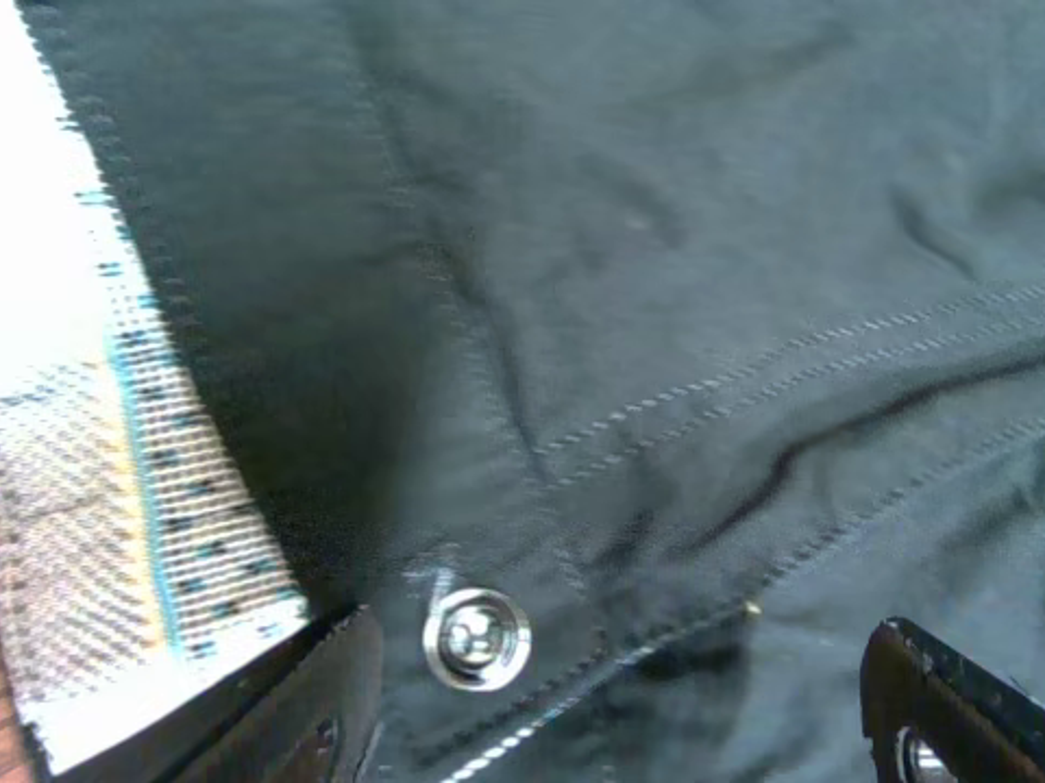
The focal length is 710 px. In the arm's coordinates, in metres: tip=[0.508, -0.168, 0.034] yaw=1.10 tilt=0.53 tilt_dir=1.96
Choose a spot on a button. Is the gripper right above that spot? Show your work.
Button: at (477, 634)
Spot straight below the gripper: (546, 561)
Gap right in the picture ≈ -0.013 m
Gap up in the picture ≈ -0.012 m
Picture right, in the arm's axes = (cos(yaw), sin(yaw)) = (cos(1.10), sin(1.10)) = (0.454, 0.891)
Picture up, in the arm's axes = (-sin(yaw), cos(yaw)) = (-0.891, 0.454)
Move = gap right · picture right + gap up · picture up = -0.013 · (0.454, 0.891) + (-0.012) · (-0.891, 0.454) = (0.005, -0.017) m
Goal = tip + move = (0.508, -0.168) + (0.005, -0.017) = (0.513, -0.185) m
Length of the move = √(0.005² + (-0.017)²) = 0.018 m
Lined up (within 0.02 m)? 0.018 < 0.02, so yes
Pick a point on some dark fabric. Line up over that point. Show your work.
Dark fabric: at (708, 305)
Spot straight below the gripper: (546, 561)
Gap right in the picture ≈ 0.033 m
Gap up in the picture ≈ 0.048 m
Picture right, in the arm's axes = (cos(yaw), sin(yaw)) = (cos(1.10), sin(1.10)) = (0.454, 0.891)
Picture up, in the arm's axes = (-sin(yaw), cos(yaw)) = (-0.891, 0.454)
Move = gap right · picture right + gap up · picture up = 0.033 · (0.454, 0.891) + 0.048 · (-0.891, 0.454) = (-0.028, 0.051) m
Goal = tip + move = (0.508, -0.168) + (-0.028, 0.051) = (0.480, -0.117) m
Length of the move = √((-0.028)² + 0.051²) = 0.058 m
Lined up to begin with (within 0.02 m)? 0.058 ≥ 0.02, so no
